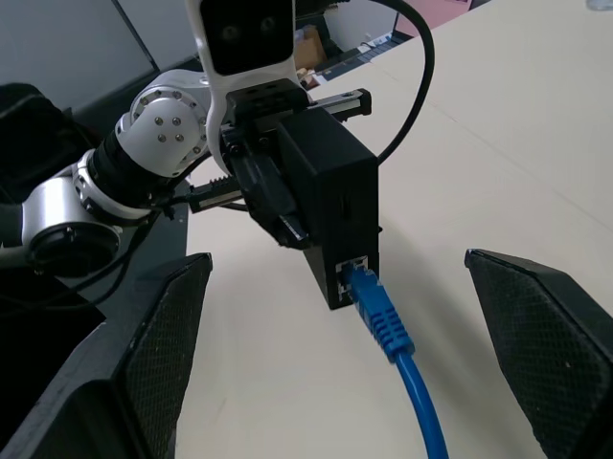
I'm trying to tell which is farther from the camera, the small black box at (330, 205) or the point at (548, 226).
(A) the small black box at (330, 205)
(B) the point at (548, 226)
(B)
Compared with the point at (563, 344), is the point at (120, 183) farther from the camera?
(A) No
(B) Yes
(B)
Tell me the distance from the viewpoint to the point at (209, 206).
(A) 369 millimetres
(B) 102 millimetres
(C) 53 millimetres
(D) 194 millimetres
(D)
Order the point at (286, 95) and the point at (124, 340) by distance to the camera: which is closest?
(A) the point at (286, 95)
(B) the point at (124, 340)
(B)
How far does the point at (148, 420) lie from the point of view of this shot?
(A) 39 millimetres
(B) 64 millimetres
(B)
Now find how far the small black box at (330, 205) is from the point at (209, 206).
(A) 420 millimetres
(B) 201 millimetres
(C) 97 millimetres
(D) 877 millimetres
(C)
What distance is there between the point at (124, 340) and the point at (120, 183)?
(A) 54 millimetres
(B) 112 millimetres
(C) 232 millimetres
(C)
